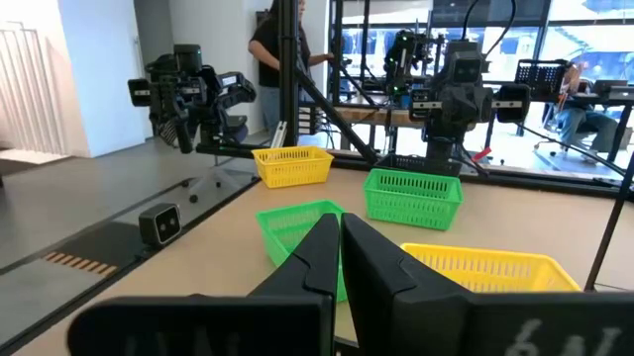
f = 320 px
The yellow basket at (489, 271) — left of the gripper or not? No
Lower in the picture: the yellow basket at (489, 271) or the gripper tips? The yellow basket at (489, 271)
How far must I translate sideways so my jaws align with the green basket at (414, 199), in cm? Right by 14.1 cm
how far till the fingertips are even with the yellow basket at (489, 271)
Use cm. 19.3 cm
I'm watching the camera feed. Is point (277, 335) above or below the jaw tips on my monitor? Below
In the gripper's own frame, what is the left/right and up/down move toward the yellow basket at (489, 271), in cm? Right by 17.7 cm / down by 15.9 cm
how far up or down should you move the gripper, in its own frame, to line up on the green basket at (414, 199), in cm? Down by 14.9 cm
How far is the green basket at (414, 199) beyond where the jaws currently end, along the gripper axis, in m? 0.361 m
